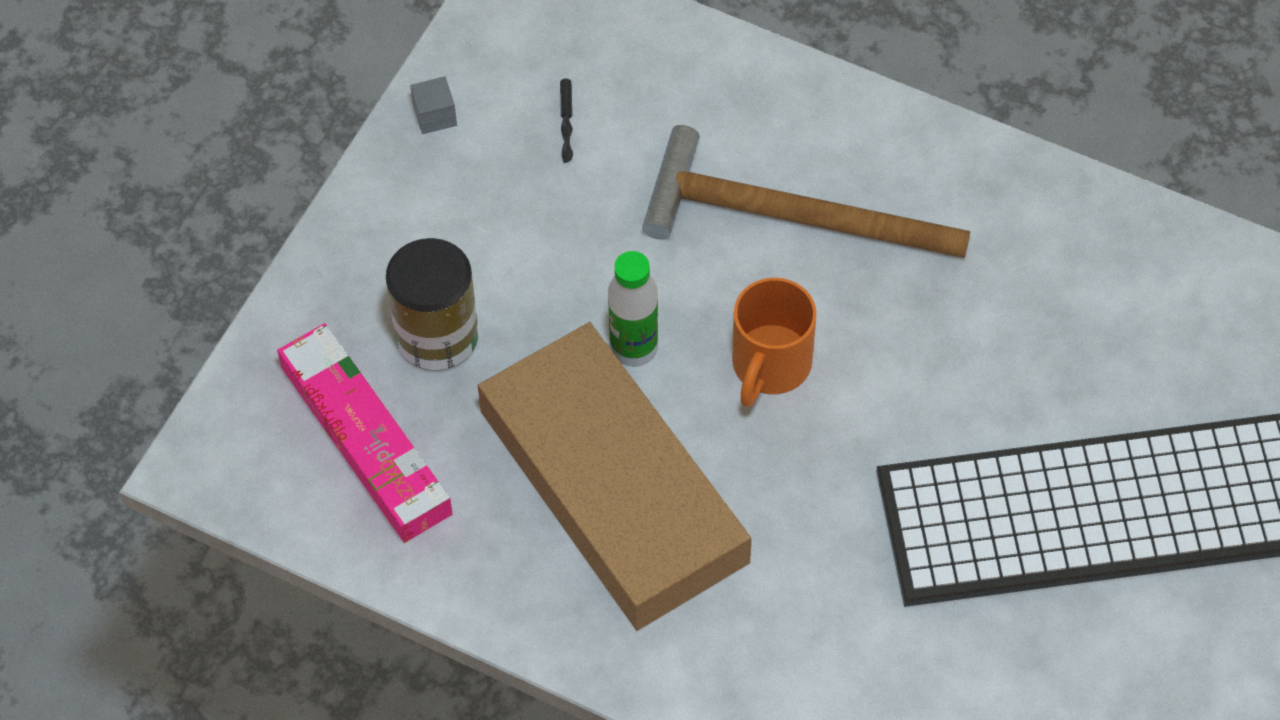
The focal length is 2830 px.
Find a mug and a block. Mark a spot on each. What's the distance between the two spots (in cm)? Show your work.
Mug: pixel (772, 337), depth ≈ 250.8 cm
Block: pixel (433, 105), depth ≈ 259.9 cm
Offset across the image ≈ 37.5 cm
Depth offset = 259.9 − 250.8 = 9.1 cm
Straight-line distance = √(offset across the image² + depth offset²) = √(37.5² + 9.1²) = 38.6 cm
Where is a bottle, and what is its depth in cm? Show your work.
Location: (633, 310)
Opposite edges: (608, 309), (657, 309)
Size in pixels = 657 − 608 = 49 px
Actual size ≈ 4.2 cm
Distance = focal length × actual size / size in pixels = 2830 × 4.2 / 49 = 242.6 cm
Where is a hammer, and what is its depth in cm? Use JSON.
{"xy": [780, 205], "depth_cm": 255.4}
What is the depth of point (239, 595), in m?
3.129
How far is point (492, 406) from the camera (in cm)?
242.5
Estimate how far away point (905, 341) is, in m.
2.509
